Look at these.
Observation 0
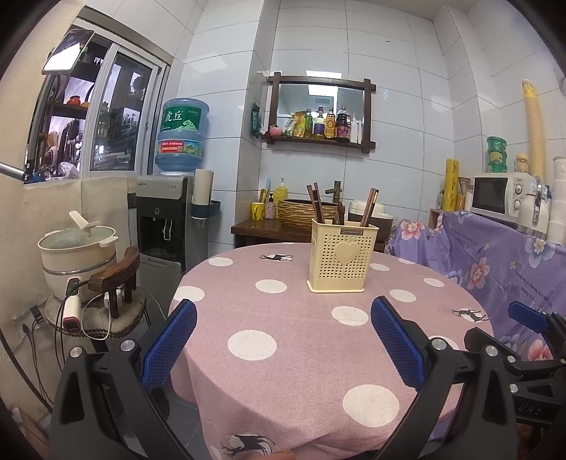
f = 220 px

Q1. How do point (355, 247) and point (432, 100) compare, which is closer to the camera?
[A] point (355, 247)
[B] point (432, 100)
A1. A

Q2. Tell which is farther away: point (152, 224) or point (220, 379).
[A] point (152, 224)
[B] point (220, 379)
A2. A

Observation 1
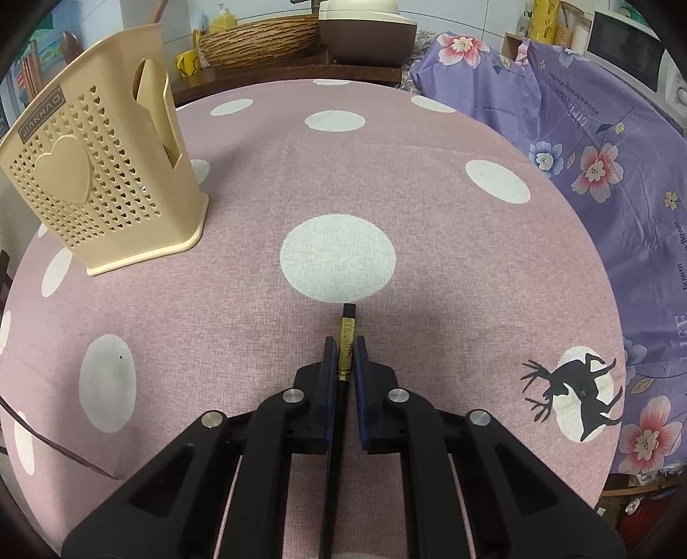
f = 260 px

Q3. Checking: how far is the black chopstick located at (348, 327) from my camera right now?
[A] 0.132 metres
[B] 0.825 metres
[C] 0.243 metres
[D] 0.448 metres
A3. A

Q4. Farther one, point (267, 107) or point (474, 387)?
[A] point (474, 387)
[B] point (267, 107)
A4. B

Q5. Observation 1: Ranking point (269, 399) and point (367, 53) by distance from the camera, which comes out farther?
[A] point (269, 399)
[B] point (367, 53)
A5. B

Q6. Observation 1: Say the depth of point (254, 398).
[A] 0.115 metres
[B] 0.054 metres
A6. A

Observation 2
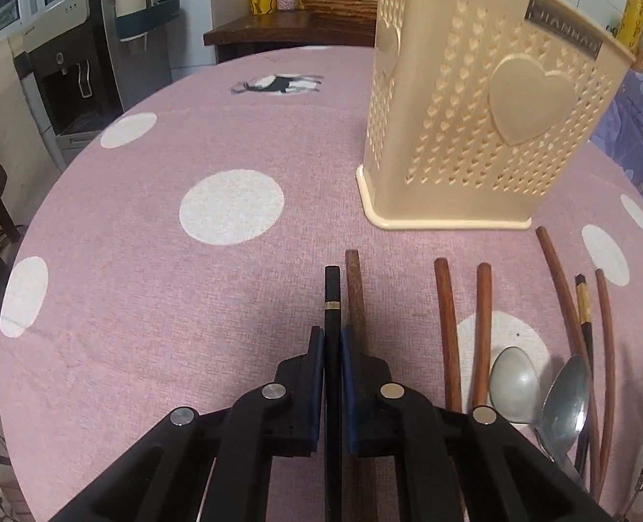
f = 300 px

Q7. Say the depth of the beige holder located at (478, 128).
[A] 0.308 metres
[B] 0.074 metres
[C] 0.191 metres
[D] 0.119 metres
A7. D

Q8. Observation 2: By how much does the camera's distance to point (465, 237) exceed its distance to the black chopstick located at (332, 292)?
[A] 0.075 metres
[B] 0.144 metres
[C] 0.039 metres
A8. C

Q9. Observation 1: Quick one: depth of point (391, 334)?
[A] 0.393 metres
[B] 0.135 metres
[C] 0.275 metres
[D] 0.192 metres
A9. B

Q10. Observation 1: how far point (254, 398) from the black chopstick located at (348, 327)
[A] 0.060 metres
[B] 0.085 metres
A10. A

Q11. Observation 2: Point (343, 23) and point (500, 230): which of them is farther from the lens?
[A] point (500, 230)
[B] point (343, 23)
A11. B

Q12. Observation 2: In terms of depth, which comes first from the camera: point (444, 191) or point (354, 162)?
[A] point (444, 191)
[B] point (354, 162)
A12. A

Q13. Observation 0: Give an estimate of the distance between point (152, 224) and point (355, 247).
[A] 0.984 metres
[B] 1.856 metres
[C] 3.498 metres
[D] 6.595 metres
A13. A

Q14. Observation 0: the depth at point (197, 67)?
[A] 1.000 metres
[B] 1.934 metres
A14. A

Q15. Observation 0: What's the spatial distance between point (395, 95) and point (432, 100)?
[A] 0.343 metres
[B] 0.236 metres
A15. A

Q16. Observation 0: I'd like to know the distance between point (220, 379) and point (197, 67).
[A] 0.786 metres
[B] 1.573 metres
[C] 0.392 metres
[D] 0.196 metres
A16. B

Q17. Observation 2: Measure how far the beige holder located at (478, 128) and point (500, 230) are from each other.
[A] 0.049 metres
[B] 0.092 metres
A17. B

